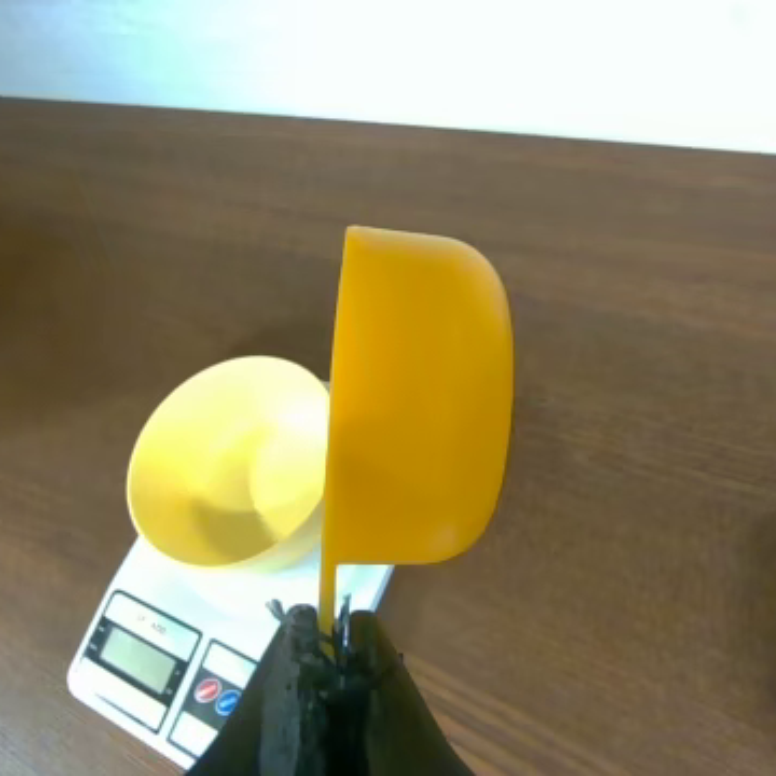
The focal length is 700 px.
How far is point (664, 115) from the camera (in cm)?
47.3
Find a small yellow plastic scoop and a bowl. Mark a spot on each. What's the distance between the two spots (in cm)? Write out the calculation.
Small yellow plastic scoop: pixel (421, 395), depth ~ 10.1 cm
Bowl: pixel (229, 455), depth ~ 41.2 cm
Offset across the image ~ 8.7 cm
Depth offset = 41.2 - 10.1 = 31.1 cm
Straight-line distance = sqrt(offset across the image**2 + depth offset**2) = sqrt(8.7**2 + 31.1**2) = 32.3 cm
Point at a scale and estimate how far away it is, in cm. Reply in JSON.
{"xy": [182, 628], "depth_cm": 38.7}
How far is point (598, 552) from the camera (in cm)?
36.4
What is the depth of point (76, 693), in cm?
39.4
